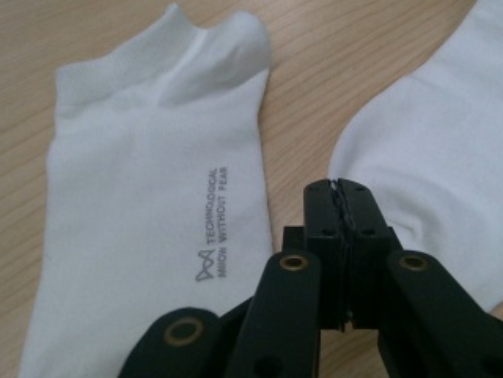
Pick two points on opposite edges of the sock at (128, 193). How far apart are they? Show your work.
True size ~ 8.1 cm
Opposite edges: (49, 184), (266, 211)
Apparent size = sqrt((266 - 49)**2 + (211 - 184)**2) = 219 px
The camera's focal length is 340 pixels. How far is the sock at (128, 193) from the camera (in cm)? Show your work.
Distance from the camera = focal length * true size / apparent size = 340 * 8.1 / 219 = 12.6 cm
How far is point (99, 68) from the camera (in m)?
0.139
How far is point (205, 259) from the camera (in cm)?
11.5
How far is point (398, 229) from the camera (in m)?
0.105
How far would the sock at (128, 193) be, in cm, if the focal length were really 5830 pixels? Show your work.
Distance from the camera = focal length * true size / apparent size = 5830 * 8.1 / 219 = 215.6 cm
